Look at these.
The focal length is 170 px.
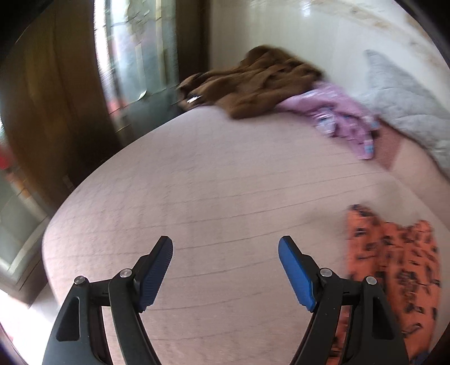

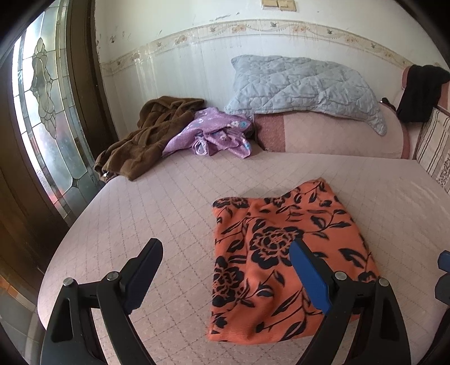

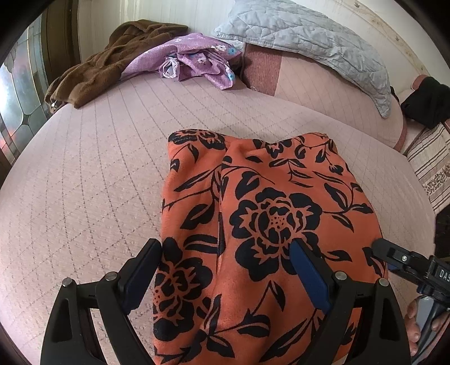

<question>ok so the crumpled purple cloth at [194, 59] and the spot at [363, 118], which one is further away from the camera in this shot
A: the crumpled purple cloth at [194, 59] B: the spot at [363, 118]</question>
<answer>B</answer>
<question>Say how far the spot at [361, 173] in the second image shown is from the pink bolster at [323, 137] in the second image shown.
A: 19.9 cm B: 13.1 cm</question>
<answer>A</answer>
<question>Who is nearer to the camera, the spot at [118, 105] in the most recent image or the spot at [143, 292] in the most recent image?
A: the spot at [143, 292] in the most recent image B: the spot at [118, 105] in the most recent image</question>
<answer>A</answer>
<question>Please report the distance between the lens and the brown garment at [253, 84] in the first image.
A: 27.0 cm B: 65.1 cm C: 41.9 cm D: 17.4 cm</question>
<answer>C</answer>
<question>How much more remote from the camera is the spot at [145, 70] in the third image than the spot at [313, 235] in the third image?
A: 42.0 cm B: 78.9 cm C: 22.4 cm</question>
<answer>C</answer>
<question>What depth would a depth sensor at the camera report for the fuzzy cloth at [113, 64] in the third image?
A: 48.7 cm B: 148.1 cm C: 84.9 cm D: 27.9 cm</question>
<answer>D</answer>
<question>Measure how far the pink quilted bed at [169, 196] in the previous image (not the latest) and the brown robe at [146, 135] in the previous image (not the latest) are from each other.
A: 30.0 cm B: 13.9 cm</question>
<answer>A</answer>
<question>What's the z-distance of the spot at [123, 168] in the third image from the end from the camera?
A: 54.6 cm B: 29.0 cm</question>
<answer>B</answer>
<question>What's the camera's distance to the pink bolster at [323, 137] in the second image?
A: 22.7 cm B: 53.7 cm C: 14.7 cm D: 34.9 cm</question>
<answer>B</answer>
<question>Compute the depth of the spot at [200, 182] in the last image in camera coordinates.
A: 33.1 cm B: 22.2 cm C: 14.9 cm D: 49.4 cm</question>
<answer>C</answer>
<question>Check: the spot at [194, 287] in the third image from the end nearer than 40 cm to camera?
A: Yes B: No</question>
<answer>A</answer>
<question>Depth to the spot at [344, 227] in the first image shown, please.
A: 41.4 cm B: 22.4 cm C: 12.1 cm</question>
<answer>B</answer>
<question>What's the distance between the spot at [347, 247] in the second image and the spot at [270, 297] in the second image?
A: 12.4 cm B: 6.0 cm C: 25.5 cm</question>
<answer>A</answer>
